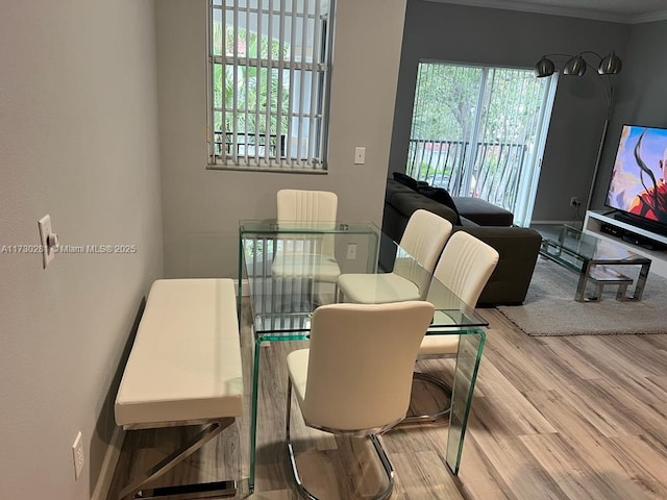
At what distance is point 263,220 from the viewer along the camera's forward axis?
341 cm

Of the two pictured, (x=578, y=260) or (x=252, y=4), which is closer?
(x=252, y=4)

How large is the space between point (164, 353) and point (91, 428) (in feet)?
1.18

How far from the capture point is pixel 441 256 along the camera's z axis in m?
2.51

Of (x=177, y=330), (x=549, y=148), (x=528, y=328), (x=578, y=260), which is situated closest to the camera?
(x=177, y=330)

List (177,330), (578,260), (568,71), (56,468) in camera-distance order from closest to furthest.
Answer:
(56,468) < (177,330) < (578,260) < (568,71)

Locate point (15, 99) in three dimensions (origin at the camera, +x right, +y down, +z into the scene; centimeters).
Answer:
(-65, -31, 99)

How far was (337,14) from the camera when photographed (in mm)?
3059

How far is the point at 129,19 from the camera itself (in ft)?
7.04

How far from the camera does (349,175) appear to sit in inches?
135

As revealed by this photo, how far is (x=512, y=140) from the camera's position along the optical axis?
6.09 metres

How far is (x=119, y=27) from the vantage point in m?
1.94

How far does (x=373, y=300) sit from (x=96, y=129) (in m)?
1.32

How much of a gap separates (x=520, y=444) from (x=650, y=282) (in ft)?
10.2

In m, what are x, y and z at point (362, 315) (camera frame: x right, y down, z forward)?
(0.08, 0.19, 1.43)

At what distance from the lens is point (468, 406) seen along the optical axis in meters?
1.93

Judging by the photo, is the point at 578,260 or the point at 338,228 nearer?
the point at 338,228

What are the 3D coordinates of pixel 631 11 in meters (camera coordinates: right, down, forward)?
(3.43, -2.75, 5.62)

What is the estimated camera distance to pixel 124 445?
6.75 ft

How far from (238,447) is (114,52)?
5.50ft

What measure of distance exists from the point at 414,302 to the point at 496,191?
525cm

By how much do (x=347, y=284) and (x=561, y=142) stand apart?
4874 mm
